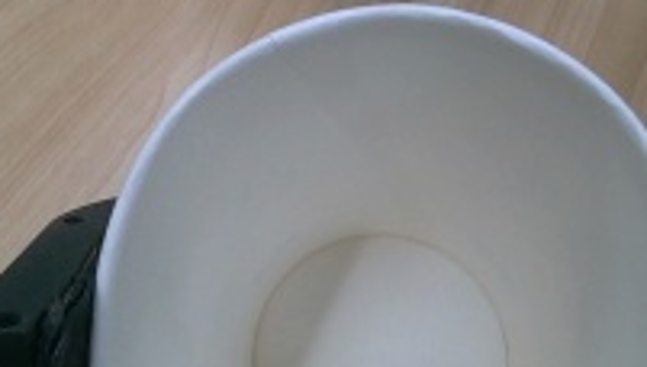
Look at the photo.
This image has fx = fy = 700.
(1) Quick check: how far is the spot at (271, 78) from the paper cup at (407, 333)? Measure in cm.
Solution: Around 6.7 centimeters.
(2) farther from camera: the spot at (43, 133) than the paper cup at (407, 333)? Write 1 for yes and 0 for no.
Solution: 1
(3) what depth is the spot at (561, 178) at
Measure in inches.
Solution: Around 3.5 inches.
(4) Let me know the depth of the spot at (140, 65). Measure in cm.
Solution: Around 23.6 centimeters.
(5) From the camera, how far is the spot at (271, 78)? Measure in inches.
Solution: Around 3.4 inches.
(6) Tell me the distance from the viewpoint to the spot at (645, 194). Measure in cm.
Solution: Around 8.0 centimeters.
